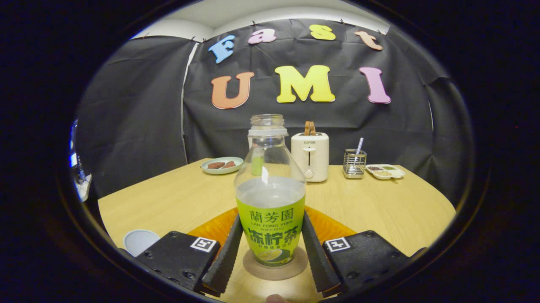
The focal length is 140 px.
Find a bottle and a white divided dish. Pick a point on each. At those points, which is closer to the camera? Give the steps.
Bottle: pixel (271, 179), depth ≈ 10.0 cm
White divided dish: pixel (385, 171), depth ≈ 38.6 cm
Compare the depths: 10.0 < 38.6
Answer: bottle
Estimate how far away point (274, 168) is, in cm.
10.4
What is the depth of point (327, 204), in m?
0.28
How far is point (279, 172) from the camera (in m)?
0.10
